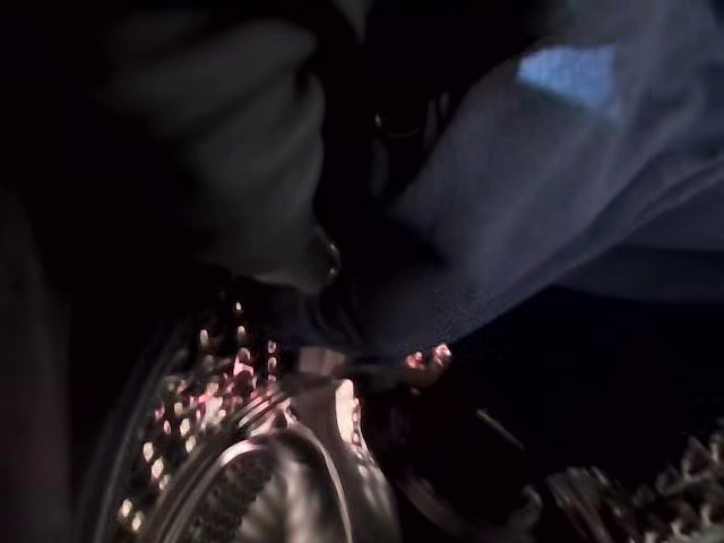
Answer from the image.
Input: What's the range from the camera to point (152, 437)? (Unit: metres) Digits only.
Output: 0.132
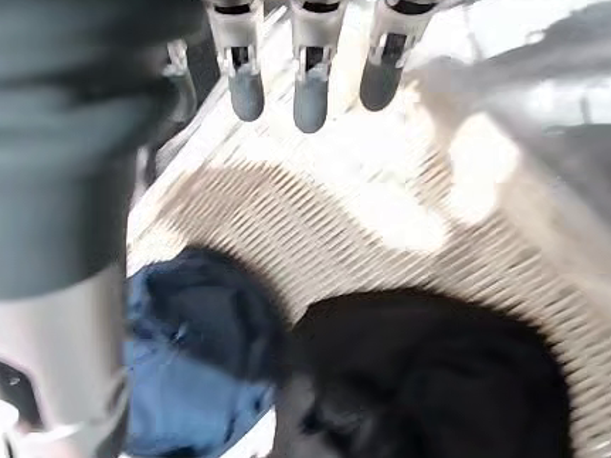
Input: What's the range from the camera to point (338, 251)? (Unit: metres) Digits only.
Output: 0.333
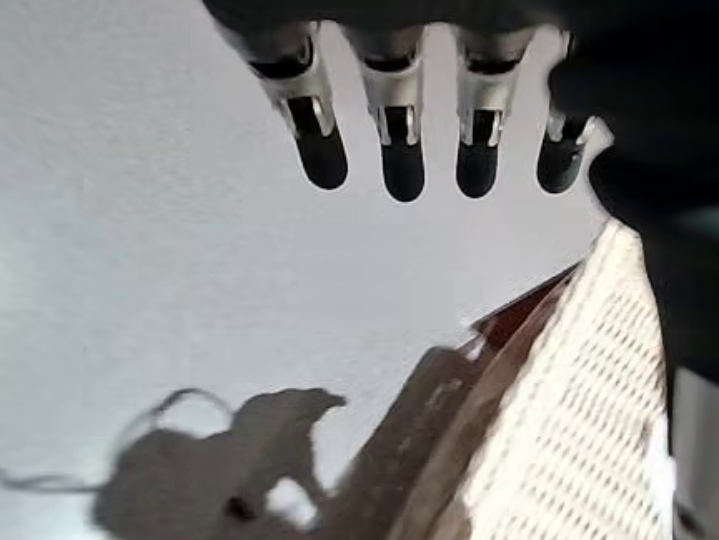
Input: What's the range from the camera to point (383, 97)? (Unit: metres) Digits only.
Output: 0.150
